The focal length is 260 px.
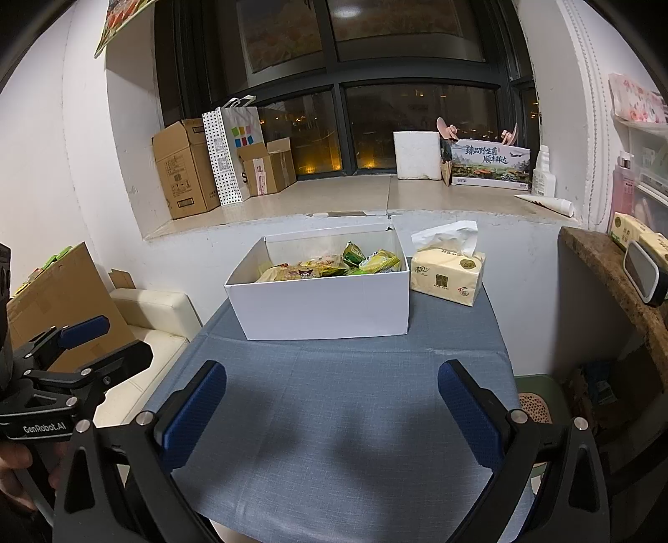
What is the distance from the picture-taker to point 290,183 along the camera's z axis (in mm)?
1028

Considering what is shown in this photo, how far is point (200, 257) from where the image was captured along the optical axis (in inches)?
30.78

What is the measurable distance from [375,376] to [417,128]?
0.992 metres

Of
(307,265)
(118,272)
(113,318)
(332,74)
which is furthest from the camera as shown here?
(118,272)

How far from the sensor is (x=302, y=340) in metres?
0.434

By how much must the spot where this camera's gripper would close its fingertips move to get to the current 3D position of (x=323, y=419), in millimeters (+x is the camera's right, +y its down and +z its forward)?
(-9, 133, 173)

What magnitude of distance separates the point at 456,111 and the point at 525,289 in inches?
30.03

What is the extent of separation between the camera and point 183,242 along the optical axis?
2.513ft

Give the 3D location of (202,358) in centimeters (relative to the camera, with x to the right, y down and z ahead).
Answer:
(-23.4, 12.9, 42.3)

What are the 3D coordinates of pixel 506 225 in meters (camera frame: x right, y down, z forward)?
(0.420, -0.151, 0.491)

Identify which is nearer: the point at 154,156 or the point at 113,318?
the point at 113,318

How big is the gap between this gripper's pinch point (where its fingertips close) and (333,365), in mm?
262

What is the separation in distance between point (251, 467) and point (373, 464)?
0.487 feet

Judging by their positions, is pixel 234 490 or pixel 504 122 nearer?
pixel 234 490

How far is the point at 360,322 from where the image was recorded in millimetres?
397

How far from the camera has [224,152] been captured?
816 mm

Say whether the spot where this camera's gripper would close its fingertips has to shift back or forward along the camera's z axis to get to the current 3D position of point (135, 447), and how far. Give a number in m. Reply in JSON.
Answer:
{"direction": "back", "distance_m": 0.081}

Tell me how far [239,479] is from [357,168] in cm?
113.8

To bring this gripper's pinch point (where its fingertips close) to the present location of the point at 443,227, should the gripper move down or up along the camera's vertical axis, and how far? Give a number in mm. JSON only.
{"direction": "up", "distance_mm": 148}

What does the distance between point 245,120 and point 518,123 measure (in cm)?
114.2

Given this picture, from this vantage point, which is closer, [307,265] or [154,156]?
[307,265]

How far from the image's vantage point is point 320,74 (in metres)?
0.792

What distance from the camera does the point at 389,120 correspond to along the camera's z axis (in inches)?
34.68

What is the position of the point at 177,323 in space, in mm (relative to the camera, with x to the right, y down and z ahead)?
(-599, 136, 883)

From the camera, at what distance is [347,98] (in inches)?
34.13

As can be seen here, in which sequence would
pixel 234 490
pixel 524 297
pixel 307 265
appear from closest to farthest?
pixel 234 490 < pixel 307 265 < pixel 524 297

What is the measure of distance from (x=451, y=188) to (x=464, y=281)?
439 millimetres
